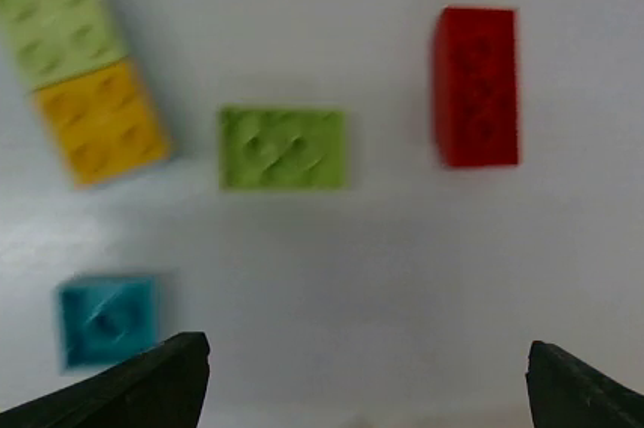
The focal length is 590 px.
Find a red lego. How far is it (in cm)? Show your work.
Position in the image: (472, 55)
Opposite edges: (472, 7), (477, 167)
Size in pixels = sqrt((477 - 472)^2 + (167 - 7)^2) = 160 px
True size ≈ 6.3 cm
Distance = focal length * true size / size in pixels = 590 * 6.3 / 160 = 23.2 cm
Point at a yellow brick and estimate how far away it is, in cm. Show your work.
Position in the image: (97, 113)
Opposite edges: (83, 75), (122, 172)
Size in pixels = sqrt((122 - 83)^2 + (172 - 75)^2) = 105 px
True size ≈ 3.1 cm
Distance = focal length * true size / size in pixels = 590 * 3.1 / 105 = 17.4 cm
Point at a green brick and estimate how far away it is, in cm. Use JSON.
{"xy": [50, 17], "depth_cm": 17.8}
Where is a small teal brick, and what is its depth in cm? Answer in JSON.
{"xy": [107, 314], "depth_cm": 20.8}
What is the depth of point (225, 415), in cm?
24.7
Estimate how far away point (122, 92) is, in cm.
18.6
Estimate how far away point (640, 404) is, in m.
0.099
